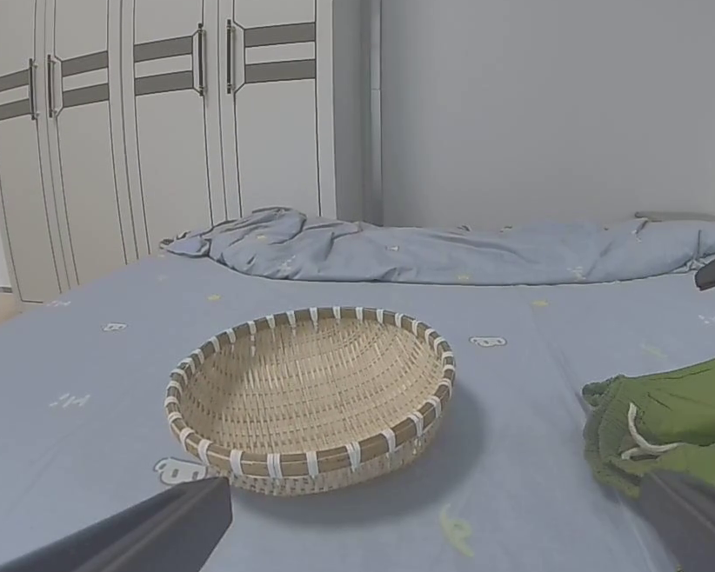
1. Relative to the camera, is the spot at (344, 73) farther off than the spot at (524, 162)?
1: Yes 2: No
2
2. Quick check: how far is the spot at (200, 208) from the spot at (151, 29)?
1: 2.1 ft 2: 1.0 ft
1
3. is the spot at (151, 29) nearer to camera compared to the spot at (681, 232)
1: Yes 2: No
2
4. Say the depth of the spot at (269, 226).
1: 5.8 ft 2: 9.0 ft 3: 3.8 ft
3
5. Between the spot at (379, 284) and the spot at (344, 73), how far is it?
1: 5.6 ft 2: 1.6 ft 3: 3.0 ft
3
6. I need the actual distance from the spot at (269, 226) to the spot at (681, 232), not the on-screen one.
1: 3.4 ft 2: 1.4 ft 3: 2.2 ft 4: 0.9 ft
1
